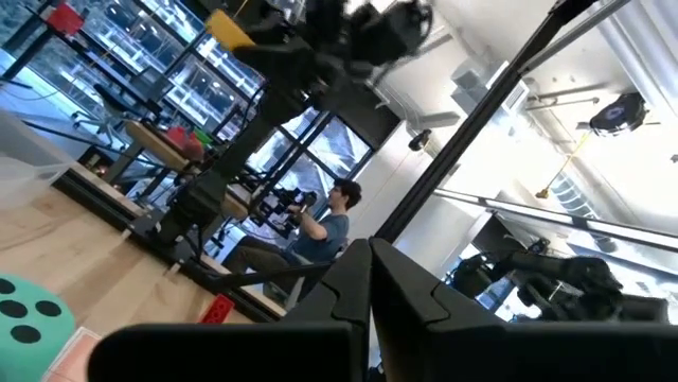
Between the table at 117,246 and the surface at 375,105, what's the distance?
4.42 m
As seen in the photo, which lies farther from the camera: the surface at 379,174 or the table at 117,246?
The surface at 379,174
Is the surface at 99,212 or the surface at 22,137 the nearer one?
The surface at 22,137
